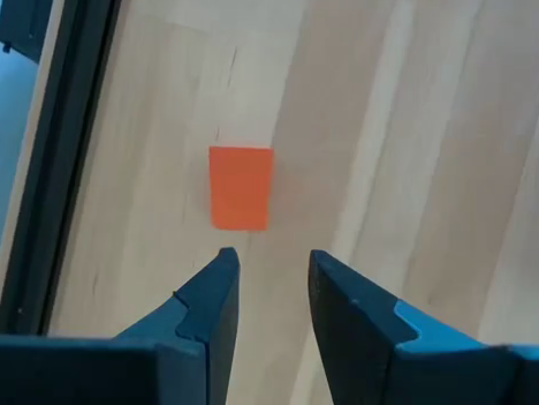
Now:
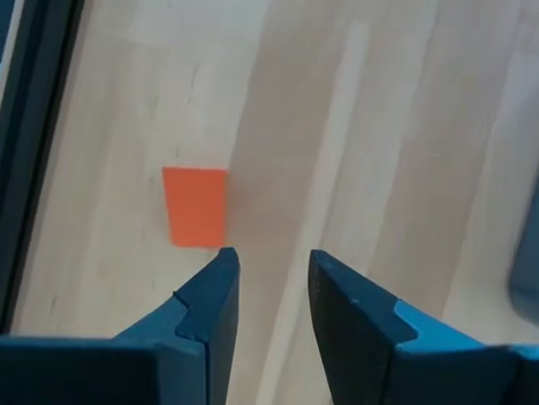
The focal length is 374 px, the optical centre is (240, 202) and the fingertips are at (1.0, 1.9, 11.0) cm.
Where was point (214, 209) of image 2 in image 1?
[259, 190]
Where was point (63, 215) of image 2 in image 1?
[105, 197]
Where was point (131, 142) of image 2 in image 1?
[173, 123]
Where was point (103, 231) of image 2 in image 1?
[144, 213]
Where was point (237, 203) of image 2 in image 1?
[279, 186]
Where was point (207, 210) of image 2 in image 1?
[252, 191]
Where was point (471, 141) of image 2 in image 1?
[518, 125]
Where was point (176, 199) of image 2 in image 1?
[220, 179]
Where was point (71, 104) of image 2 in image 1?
[113, 87]
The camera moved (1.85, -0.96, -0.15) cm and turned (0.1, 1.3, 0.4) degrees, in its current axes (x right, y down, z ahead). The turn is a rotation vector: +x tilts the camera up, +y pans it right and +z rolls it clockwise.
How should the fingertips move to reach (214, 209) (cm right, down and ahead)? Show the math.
Match in image 1: (259, 190)
Lens distortion: small
With the camera's turn undone = (259, 190) rotated by (-0.1, -1.3, -0.4) degrees = (250, 191)
Shift in x = 250 − 214 = 36 px
Pixels from centre = 250 − 240 = 10 px
Depth = (focal length × move right − pixels from centre × move ahead) / shift = (374 × 1.85 − 10 × (-0.15)) / 36 = (691.9 − (-1.5)) / 36 = 693.4 / 36 = 19.3 cm
Right of the camera = (x − centre x) × depth / focal length = (214 − 240) × 19.3 / 374 = -1.3 cm
Down from the camera = (y − centre y) × depth / focal length = (209 − 202) × 19.3 / 374 = 0.4 cm
From the fingertips = (right, down, depth) − fingertips = (-1.3, 0.4, 19.3) − (1.0, 1.9, 11.0) = (-2.3, -1.5, 8.3) cm
Is that point where the fingertips would close? no
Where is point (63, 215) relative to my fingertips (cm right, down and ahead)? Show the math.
Match in image 1: (105, 197)
Lens distortion: small
With the camera's turn undone = (105, 197) rotated by (-0.1, -1.3, -0.4) degrees = (95, 199)
Shift in x = 95 − 63 = 32 px
Pixels from centre = 95 − 240 = -145 px
Depth = (focal length × move right − pixels from centre × move ahead) / shift = (374 × 1.85 − (-145) × (-0.15)) / 32 = (691.9 − 21.75) / 32 = 670.15 / 32 = 20.9 cm
Right of the camera = (x − centre x) × depth / focal length = (63 − 240) × 20.9 / 374 = -9.9 cm
Down from the camera = (y − centre y) × depth / focal length = (215 − 202) × 20.9 / 374 = 0.7 cm
From the fingertips = (right, down, depth) − fingertips = (-9.9, 0.7, 20.9) − (1.0, 1.9, 11.0) = (-10.9, -1.2, 9.9) cm
Is that point where the fingertips would close? no
